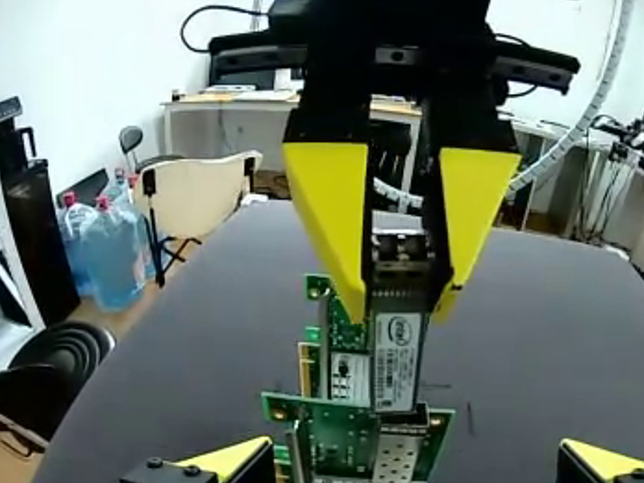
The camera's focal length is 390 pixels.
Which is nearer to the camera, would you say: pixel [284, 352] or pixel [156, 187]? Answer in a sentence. Pixel [284, 352] is in front.
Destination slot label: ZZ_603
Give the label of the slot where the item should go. The item should go to the slot labelled ZZ_603.
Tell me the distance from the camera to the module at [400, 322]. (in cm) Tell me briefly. Roughly 10.8 centimetres.
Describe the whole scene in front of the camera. A black gripper with yellow fingertips holds a small metal module with a white label above green circuit boards on a dark grey table. Parts of two more yellow-tipped fingers show at the bottom edge. In the background are a beige chair, large blue water bottles, and desks along a white wall.
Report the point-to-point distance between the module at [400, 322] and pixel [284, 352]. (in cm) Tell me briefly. 26.3 centimetres or so.
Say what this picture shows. A robot gripper with yellow fingertips is holding a small metal module over green circuit boards on a dark table in a cluttered room.
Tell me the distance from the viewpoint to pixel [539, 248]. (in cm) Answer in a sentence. It's 55.8 centimetres away.
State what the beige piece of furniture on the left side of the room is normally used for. Sitting on.
